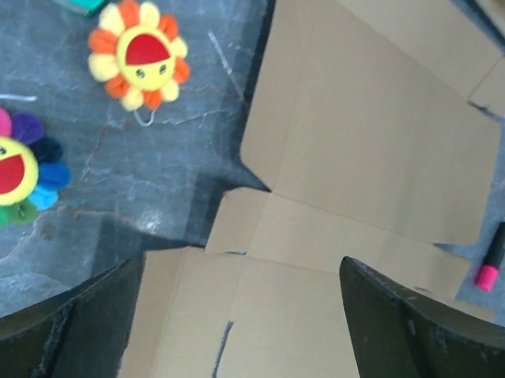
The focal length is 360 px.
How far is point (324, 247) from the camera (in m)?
0.360
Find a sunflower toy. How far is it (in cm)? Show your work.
Pixel: (138, 48)
Edges: (106, 91), (173, 16)
Size in the image = √((173 − 106)² + (91 − 16)²) = 101 px
Real size ≈ 6.6 cm
Distance from the camera = focal length × real size / size in the image = 360 × 6.6 / 101 = 23.5 cm
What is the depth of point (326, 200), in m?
0.352
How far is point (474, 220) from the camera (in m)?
0.495
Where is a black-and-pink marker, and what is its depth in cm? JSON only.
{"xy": [487, 276], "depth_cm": 51.8}
